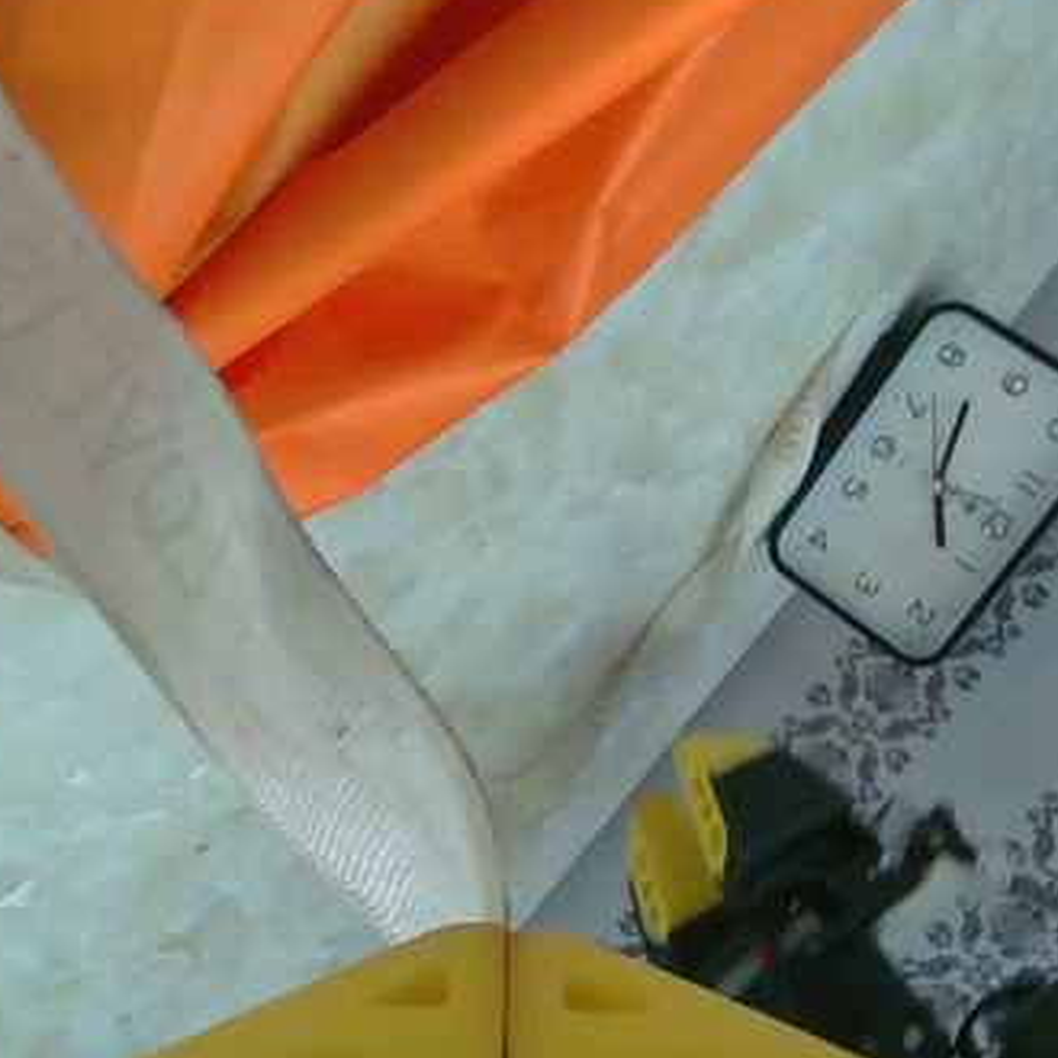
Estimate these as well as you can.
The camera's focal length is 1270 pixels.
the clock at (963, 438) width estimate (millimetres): 100
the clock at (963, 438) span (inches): 6
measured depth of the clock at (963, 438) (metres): 0.54
